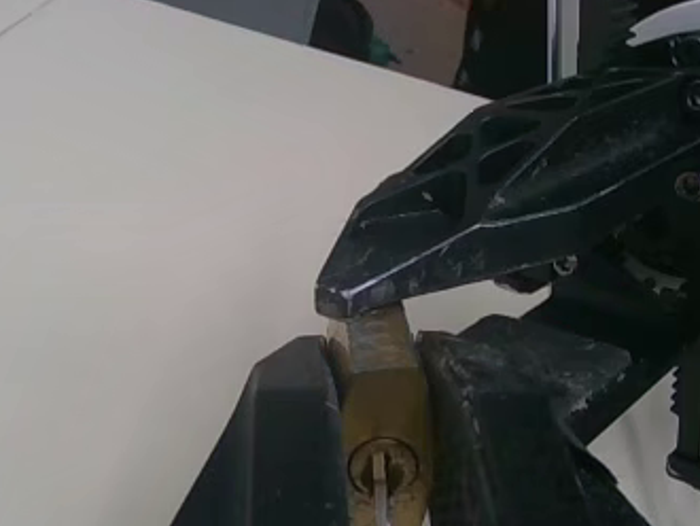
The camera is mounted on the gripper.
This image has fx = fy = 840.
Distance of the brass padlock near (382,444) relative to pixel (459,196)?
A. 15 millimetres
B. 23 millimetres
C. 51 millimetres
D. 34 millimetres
D
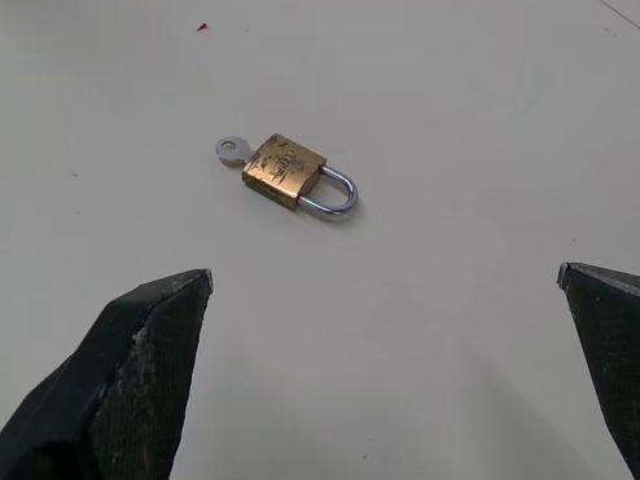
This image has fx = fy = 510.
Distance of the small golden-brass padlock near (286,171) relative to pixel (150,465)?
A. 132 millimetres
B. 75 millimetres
A
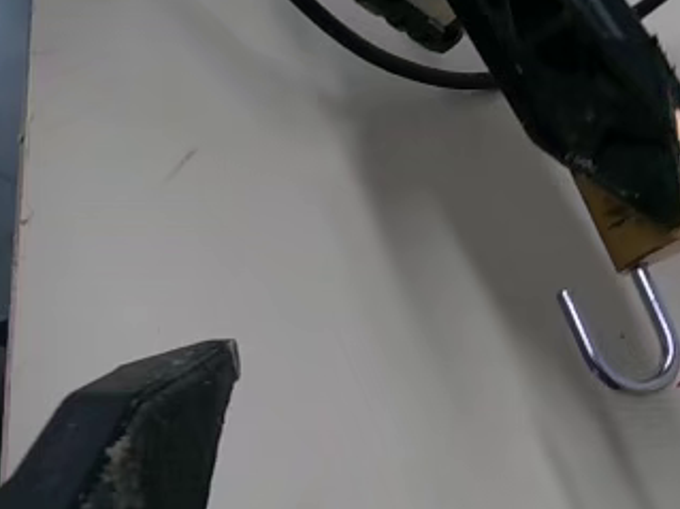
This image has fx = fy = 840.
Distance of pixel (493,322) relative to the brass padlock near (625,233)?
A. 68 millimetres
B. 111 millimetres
A
